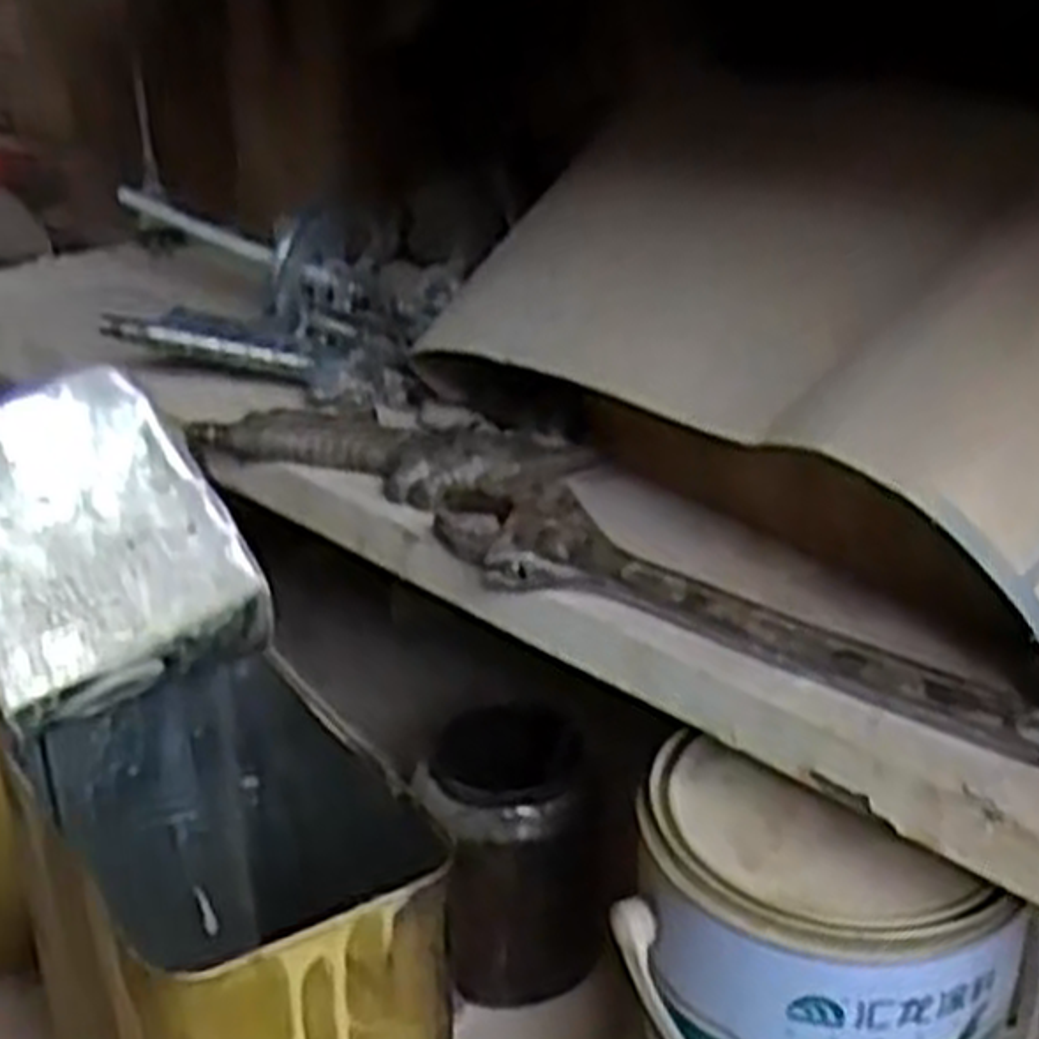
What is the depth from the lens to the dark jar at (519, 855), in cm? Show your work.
Opposite edges: (487, 705), (549, 999)
Actual span parallel to the image plane: about 16.4 cm
Span in the image = sqrt((549 - 487)^2 + (999 - 705)^2) = 300 px
Focal length: about 1380 px
Depth = focal length * actual span / span in the image = 1380 * 16.4 / 300 = 75.4 cm
